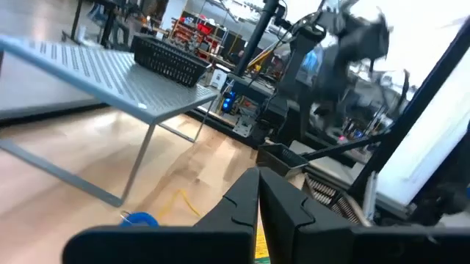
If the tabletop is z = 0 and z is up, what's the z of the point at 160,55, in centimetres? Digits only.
16.9
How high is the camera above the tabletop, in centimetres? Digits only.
24.2
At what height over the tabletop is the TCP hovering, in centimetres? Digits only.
19.7
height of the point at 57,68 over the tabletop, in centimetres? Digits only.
13.7
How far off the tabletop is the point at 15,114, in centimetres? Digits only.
1.6
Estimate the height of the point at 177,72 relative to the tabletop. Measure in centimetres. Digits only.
15.2
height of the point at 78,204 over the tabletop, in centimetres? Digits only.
0.0
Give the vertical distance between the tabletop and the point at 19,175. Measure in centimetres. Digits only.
0.0
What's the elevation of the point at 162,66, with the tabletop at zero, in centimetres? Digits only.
15.1
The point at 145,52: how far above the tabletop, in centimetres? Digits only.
16.3
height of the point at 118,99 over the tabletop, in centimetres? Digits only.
13.7
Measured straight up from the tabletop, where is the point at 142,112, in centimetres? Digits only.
13.6
